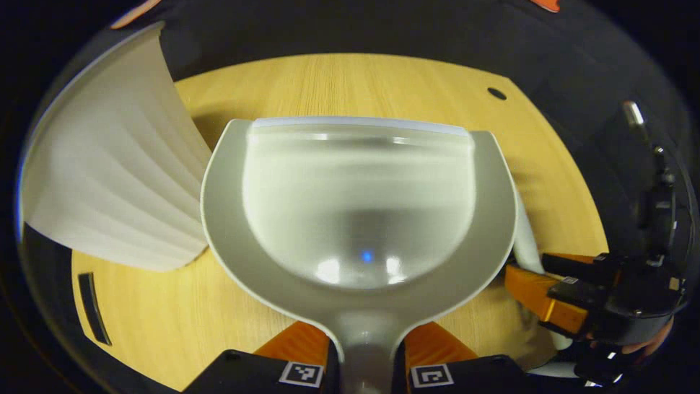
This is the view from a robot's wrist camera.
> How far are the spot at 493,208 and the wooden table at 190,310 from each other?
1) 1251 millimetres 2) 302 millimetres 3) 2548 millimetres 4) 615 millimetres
2
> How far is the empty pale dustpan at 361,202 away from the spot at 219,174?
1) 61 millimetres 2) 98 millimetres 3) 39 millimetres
2
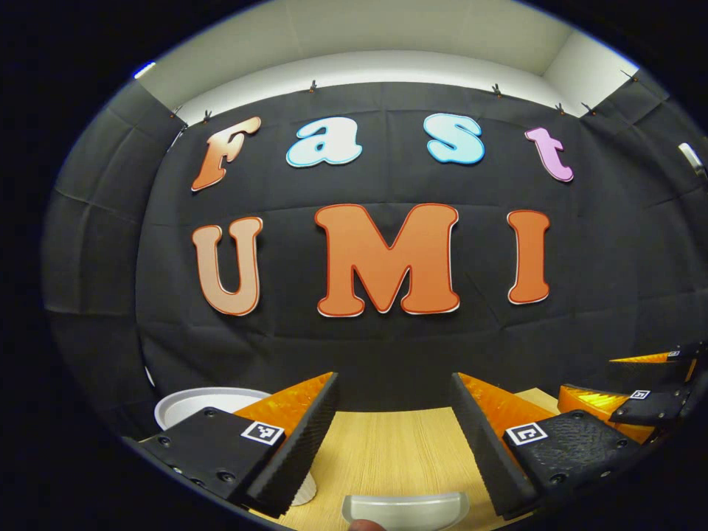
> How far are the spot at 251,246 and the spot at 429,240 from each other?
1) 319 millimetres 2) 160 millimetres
1
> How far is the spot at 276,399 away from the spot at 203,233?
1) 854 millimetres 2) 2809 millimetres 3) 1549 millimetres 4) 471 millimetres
4
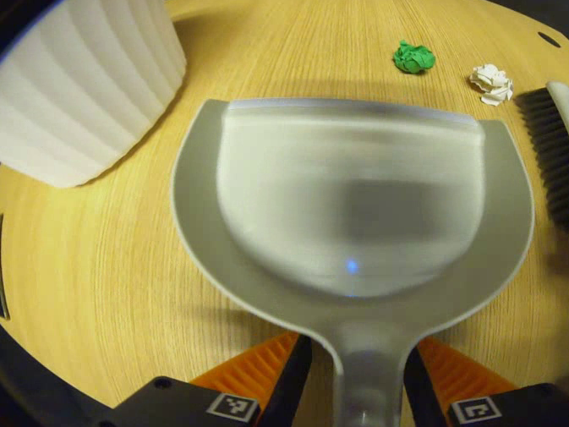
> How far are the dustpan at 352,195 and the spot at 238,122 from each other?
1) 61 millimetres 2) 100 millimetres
2
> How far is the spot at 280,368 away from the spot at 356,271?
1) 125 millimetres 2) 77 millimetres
2
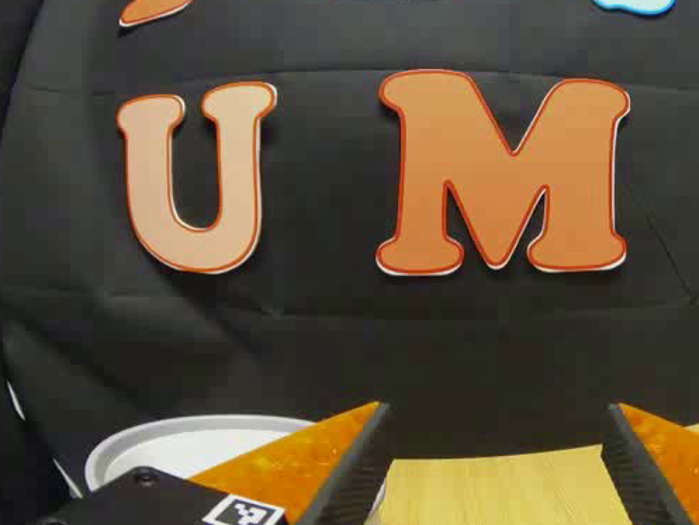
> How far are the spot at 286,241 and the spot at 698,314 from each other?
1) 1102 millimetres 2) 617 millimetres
2
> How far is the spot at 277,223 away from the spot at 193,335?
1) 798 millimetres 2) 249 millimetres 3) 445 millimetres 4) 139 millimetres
2
